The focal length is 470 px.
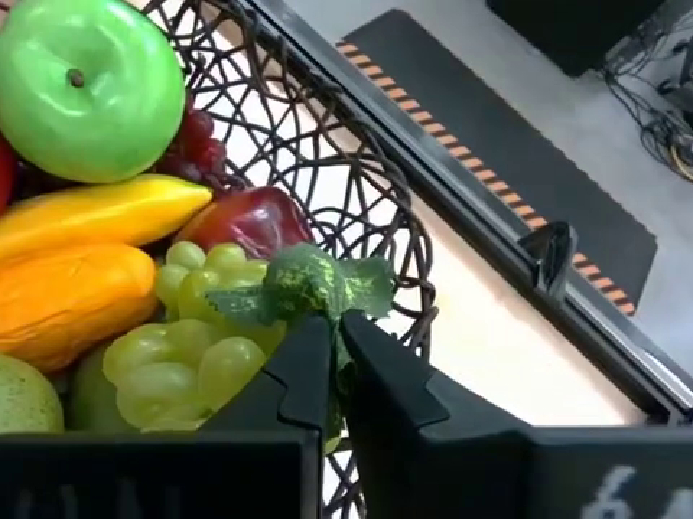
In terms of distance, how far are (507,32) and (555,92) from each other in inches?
15.57

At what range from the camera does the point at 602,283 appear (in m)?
1.780

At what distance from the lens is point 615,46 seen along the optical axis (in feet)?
7.818

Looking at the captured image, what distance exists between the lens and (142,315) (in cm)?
21.4

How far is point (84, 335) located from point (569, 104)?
99.15 inches

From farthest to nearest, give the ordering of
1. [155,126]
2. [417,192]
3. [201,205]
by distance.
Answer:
[417,192], [201,205], [155,126]

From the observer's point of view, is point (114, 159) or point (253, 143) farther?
point (253, 143)

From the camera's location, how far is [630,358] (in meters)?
0.397

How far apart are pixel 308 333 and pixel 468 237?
32.5cm

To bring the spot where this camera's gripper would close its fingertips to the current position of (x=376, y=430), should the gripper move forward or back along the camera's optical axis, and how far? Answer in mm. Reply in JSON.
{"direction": "back", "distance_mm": 36}

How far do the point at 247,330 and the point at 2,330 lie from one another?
124 millimetres

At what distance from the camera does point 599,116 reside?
235.7 cm

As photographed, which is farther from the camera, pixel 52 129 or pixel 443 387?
pixel 52 129

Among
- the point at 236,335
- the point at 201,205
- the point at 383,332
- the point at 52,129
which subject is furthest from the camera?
the point at 201,205

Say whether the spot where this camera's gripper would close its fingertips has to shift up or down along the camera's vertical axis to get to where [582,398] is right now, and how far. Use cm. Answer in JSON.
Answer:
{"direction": "down", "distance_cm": 8.9}

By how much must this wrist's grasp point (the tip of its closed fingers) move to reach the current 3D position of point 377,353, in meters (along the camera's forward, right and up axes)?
(-0.029, 0.006, 0.001)

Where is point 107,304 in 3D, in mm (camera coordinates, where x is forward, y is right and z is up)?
(203, -109, -21)

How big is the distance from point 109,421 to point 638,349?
0.403 meters

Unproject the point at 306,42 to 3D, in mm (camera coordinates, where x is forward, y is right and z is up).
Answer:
(412, -36, 194)

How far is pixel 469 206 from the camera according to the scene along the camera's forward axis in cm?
40.1

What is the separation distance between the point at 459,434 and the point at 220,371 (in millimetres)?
80

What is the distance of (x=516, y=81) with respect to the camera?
87.11 inches

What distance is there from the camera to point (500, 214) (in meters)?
0.415

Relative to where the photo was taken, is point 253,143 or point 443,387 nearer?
point 443,387

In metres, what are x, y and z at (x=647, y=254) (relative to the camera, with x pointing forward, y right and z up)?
(1.969, 1.183, 0.020)

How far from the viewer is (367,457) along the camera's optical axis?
8.0 centimetres

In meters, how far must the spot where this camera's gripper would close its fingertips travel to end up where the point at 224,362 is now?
0.035
